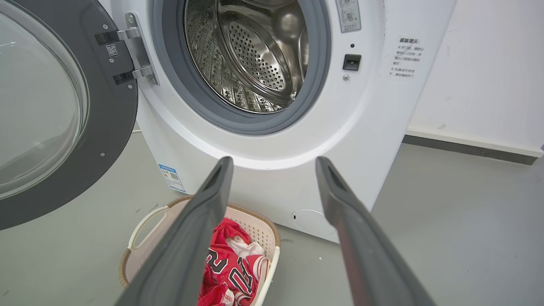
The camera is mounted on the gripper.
Input: Between the spot at pixel (105, 88) and the spot at pixel (331, 263), which is at greater depth? Reply in plain English.
Output: When the spot at pixel (105, 88) and the spot at pixel (331, 263) are compared by camera distance, the farther is the spot at pixel (331, 263).
Input: Is the spot at pixel (256, 170) more remote from the camera than the spot at pixel (106, 185)?
Output: No.
Input: Can the camera see the drum right now?
Output: Yes.
Input: Can you see a grey-blue gasket?
Output: Yes.
